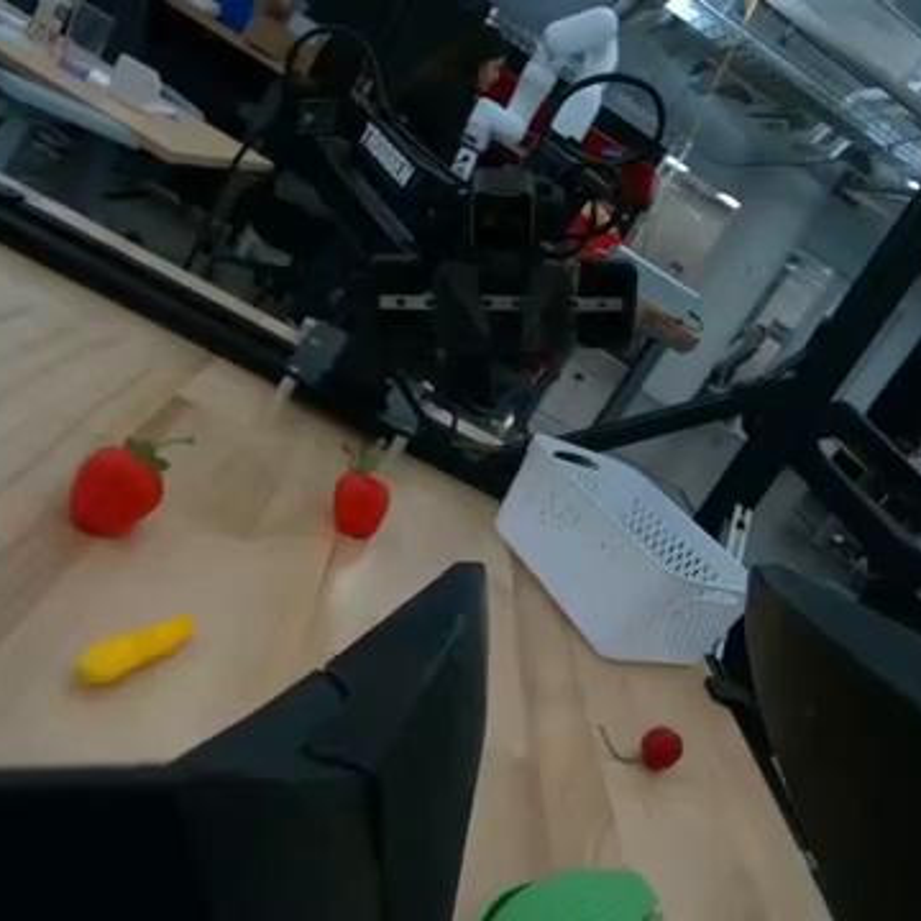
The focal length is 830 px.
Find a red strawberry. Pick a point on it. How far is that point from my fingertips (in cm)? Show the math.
Where the fingertips would meet: at (622, 613), depth ≈ 11.0 cm
Red strawberry: at (116, 497), depth ≈ 40.8 cm
Ahead = object depth - fingertip depth = 40.8 - 11.0 = 29.8 cm
Right of the fingertips ≈ -22.3 cm
Down from the fingertips ≈ -0.5 cm
Total distance = √(ahead² + right² + down²) = √(29.8² + (-22.3)² + (-0.5)²) = 37.2 cm
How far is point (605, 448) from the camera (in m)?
0.782
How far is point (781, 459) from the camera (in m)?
0.772
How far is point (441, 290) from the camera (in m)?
0.582
